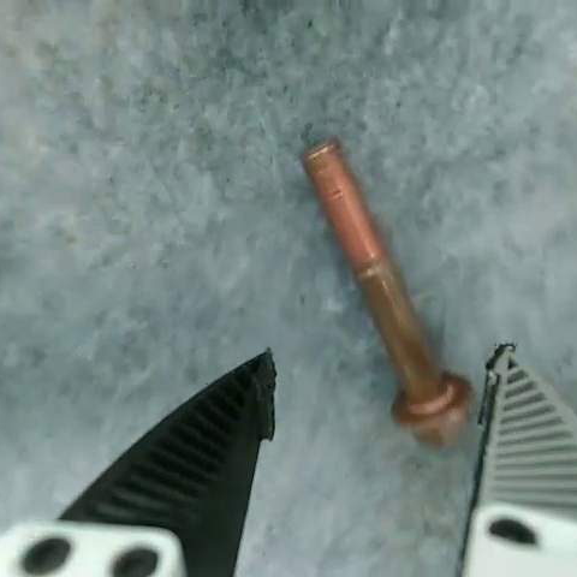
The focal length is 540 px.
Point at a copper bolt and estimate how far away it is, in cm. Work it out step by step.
Location: (380, 283)
Opposite edges: (303, 160), (450, 436)
Apparent span = sqrt((450 - 303)^2 + (436 - 160)^2) = 313 px
Real span ≈ 7.7 cm
Distance = focal length * real span / apparent span = 540 * 7.7 / 313 = 13.3 cm
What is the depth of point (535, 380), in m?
0.11
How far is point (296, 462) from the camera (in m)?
0.15
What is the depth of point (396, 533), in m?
0.16
